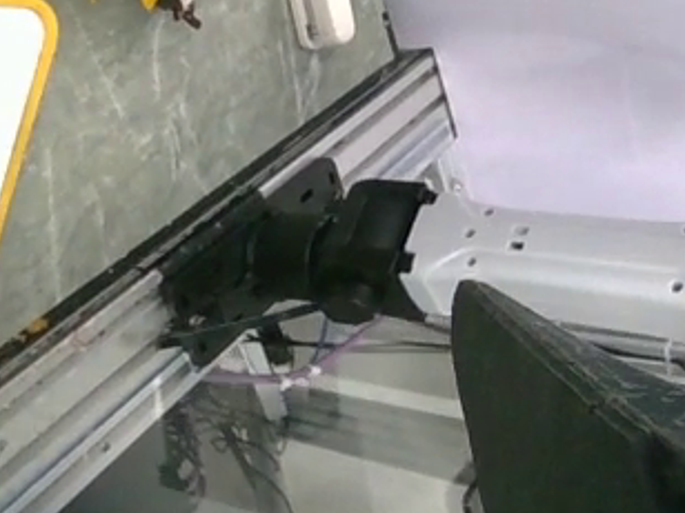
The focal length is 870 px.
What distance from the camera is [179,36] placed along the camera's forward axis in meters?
0.57

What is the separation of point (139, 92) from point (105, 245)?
0.10 metres

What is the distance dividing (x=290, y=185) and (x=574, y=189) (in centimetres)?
32.1

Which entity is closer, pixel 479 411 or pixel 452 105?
pixel 479 411

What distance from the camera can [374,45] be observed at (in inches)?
29.86

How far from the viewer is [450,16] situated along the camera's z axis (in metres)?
0.79

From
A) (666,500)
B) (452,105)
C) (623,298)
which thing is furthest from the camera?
(452,105)

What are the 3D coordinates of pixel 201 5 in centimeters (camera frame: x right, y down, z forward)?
(-9.7, -17.4, 58.5)

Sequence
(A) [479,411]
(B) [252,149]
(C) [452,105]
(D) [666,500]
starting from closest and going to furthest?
1. (D) [666,500]
2. (A) [479,411]
3. (B) [252,149]
4. (C) [452,105]

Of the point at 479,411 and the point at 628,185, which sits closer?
the point at 479,411

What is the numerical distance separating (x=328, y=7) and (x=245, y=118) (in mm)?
107

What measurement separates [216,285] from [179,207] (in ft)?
0.19

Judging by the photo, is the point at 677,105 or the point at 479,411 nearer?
the point at 479,411

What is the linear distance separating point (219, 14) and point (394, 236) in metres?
0.21

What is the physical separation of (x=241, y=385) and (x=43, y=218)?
25.5 cm

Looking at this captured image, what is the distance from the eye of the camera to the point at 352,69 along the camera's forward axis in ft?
2.40

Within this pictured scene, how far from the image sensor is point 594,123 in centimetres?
78.8

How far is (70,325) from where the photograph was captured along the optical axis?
0.52m

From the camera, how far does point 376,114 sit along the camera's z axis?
2.483 ft

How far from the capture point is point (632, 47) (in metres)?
0.73

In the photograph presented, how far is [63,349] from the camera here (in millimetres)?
512

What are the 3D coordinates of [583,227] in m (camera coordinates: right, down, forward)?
(0.130, -0.017, 0.493)

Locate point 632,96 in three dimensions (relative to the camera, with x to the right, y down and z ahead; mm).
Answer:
(243, -136, 757)
